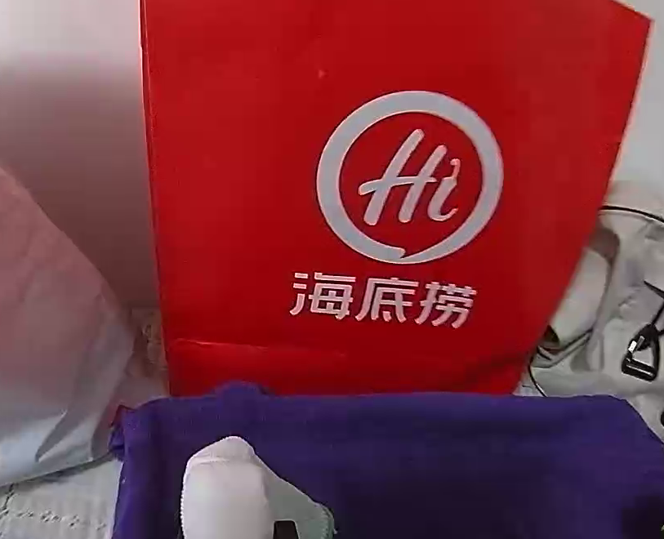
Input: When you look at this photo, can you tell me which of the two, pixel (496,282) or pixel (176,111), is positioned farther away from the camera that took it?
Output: pixel (496,282)
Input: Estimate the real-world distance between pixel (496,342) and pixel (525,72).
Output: 6.1 in
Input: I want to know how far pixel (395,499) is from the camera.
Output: 9.8 in
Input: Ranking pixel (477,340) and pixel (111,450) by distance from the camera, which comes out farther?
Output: pixel (477,340)
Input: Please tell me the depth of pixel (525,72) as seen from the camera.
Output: 7.8 in
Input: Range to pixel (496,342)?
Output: 11.1 in
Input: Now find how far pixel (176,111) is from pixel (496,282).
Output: 6.9 in
